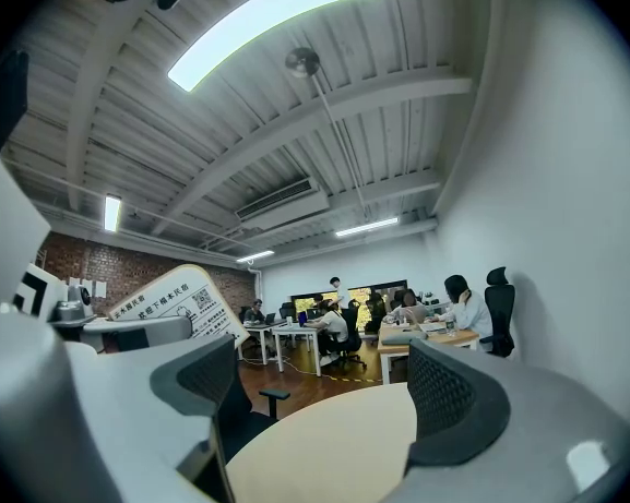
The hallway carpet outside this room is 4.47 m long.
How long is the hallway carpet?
4.47 m

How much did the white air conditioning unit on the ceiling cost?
The photo doesn't show what the air conditioning unit cost, so I can't tell.

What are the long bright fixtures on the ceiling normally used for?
They are normally used to light up the room.

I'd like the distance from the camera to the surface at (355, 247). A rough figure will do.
4.3 metres

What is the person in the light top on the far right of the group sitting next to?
They are sitting next to a wooden-topped table with white legs.

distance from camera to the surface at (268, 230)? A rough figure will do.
3.3 metres

